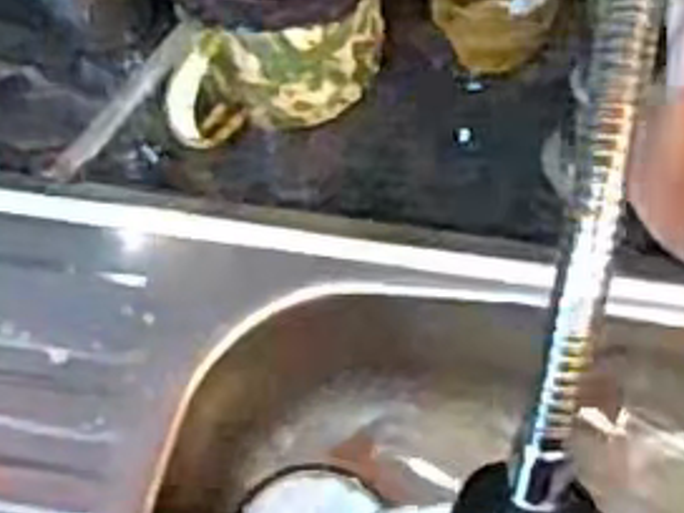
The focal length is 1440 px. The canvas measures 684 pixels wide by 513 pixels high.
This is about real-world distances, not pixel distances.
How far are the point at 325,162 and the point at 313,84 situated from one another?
0.156 ft

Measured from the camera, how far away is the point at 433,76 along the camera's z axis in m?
0.727

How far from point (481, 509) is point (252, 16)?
0.998 ft

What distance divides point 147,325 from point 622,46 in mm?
361

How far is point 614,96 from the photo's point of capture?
0.392 meters

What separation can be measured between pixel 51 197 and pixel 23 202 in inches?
0.70

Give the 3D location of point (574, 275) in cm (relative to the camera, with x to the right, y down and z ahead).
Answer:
(6.3, 0.5, 39.0)

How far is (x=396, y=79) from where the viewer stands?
28.91 inches

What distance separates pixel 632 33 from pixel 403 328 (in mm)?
493

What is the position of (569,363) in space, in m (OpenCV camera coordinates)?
(0.063, 0.029, 0.397)

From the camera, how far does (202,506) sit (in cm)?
74.7

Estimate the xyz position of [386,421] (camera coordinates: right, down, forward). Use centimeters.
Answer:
(2.3, 8.7, 75.8)

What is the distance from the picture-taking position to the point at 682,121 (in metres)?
0.530

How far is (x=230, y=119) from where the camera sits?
72.5cm

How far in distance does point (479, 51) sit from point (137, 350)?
225 mm

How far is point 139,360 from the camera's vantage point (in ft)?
2.275

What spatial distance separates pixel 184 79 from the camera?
0.663 m

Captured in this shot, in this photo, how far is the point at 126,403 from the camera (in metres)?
0.698
